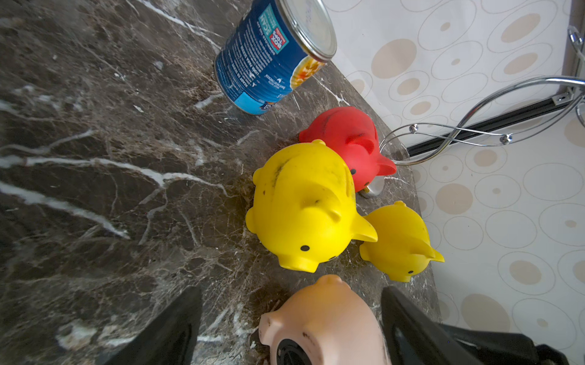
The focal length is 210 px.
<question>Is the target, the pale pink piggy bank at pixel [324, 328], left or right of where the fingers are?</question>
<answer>right</answer>
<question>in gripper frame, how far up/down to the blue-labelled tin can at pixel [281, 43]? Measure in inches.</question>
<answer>4.3 in up</answer>
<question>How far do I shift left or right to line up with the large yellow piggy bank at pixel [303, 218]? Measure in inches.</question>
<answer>0.4 in to the right</answer>
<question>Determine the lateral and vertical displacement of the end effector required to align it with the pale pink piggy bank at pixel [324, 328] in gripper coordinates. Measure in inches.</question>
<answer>1.0 in to the right / 3.0 in down</answer>
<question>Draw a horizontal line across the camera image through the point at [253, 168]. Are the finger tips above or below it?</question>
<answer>below</answer>
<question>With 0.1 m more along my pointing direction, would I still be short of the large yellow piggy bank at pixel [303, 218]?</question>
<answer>no</answer>
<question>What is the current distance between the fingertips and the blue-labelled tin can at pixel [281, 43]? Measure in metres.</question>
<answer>0.184 m</answer>
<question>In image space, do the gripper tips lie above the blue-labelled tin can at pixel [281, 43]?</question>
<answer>no</answer>
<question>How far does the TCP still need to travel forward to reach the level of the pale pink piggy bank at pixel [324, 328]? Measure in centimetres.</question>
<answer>2.9 cm</answer>
